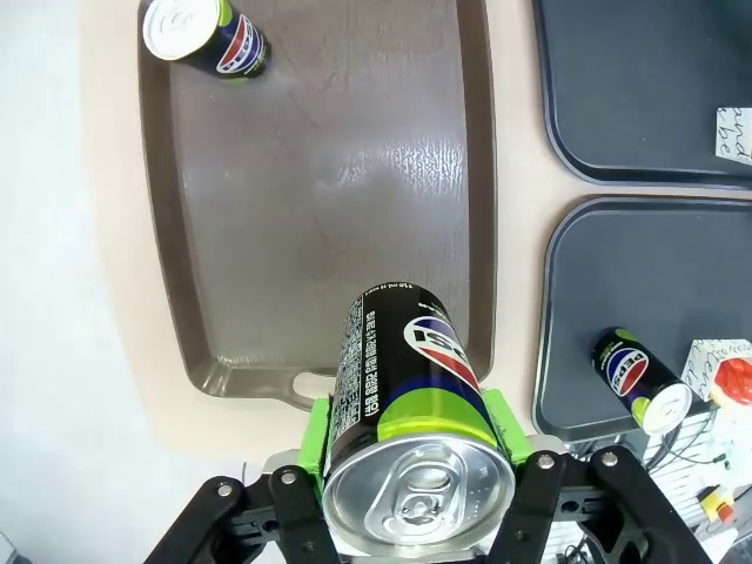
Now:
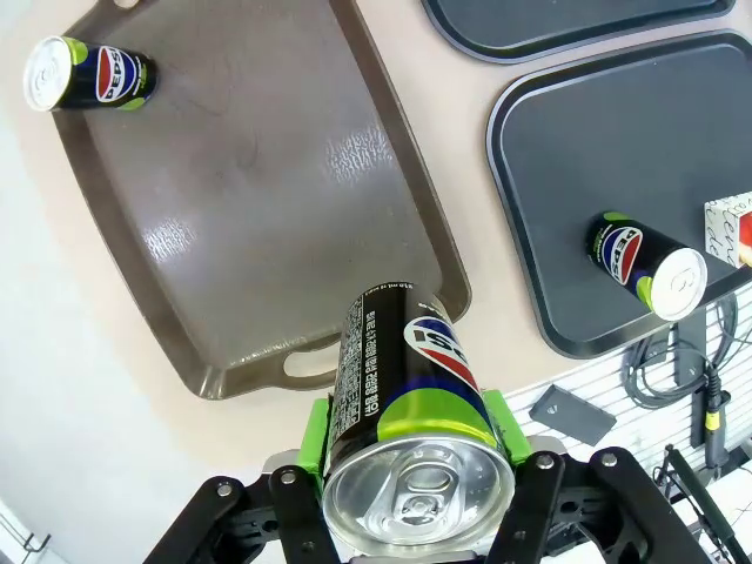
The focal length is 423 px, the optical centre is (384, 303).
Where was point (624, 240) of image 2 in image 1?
[632, 360]
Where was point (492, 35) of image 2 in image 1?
[586, 153]
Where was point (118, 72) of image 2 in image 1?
[245, 47]
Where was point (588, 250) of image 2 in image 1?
[593, 356]
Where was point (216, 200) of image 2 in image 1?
[285, 208]
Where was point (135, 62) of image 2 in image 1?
[260, 42]
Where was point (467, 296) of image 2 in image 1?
[489, 365]
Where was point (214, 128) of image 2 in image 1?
[309, 139]
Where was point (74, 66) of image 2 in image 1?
[218, 27]
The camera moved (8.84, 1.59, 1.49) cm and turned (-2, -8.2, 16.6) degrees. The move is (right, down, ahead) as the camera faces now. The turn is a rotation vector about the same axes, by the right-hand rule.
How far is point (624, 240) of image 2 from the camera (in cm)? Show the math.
Same point in image 1: (632, 360)
Lens distortion: too large to triangulate
Depth ≈ 28.3 cm
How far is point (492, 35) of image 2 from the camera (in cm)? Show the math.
Same point in image 1: (586, 153)
Lens distortion: too large to triangulate
Depth ≈ 28.0 cm
